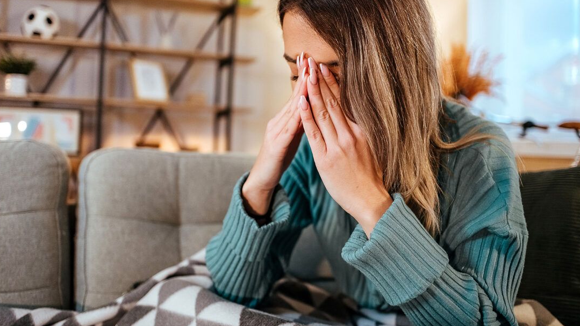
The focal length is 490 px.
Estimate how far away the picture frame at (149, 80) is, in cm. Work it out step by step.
Opposite edges: (149, 60), (149, 101)
Real size ≈ 28.4 cm
Size in pixels = 101 - 60 = 41 px
Distance from the camera = focal length × real size / size in pixels = 490 × 28.4 / 41 = 339.4 cm
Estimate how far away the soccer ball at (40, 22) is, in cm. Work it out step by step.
Opposite edges: (21, 22), (59, 22)
Real size ≈ 24.6 cm
Size in pixels = 59 - 21 = 38 px
Distance from the camera = focal length × real size / size in pixels = 490 × 24.6 / 38 = 317.2 cm
